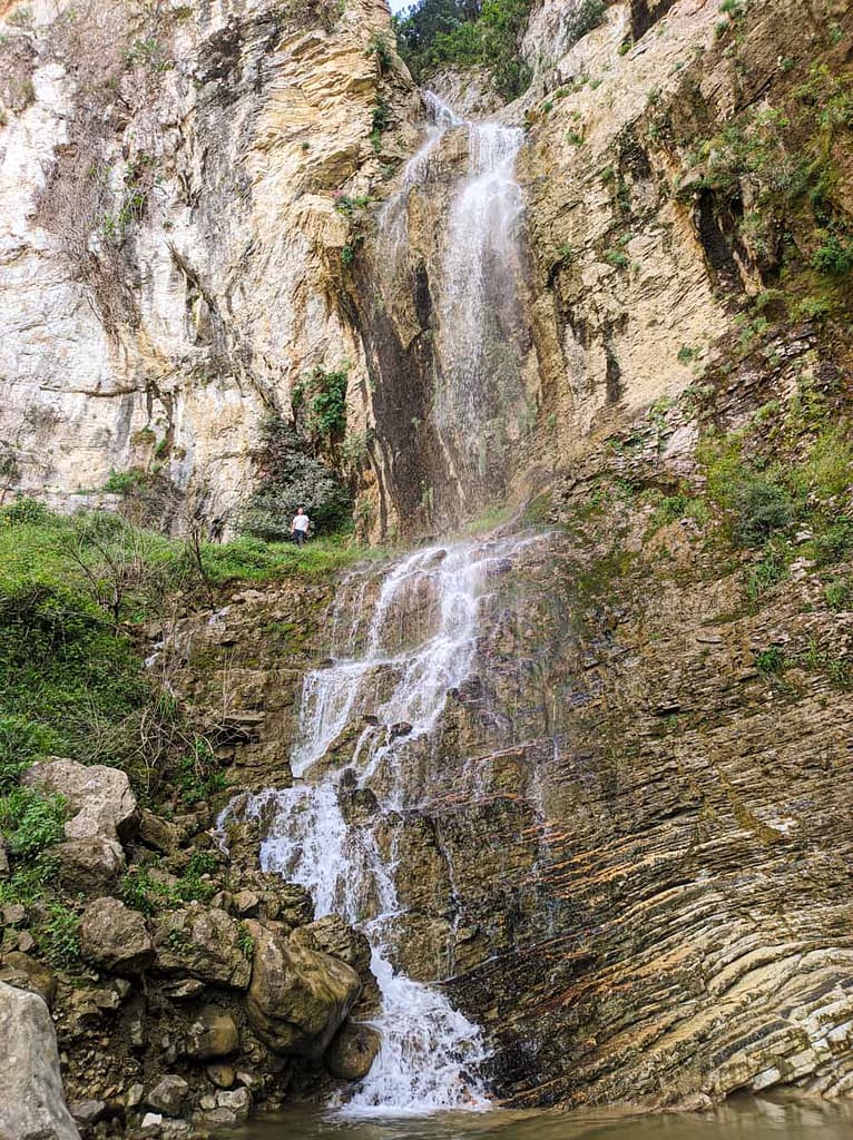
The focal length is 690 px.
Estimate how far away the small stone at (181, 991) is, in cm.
626.2
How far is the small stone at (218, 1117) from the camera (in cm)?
569.1
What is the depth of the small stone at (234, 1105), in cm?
585.2
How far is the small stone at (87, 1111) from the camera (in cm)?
513.7
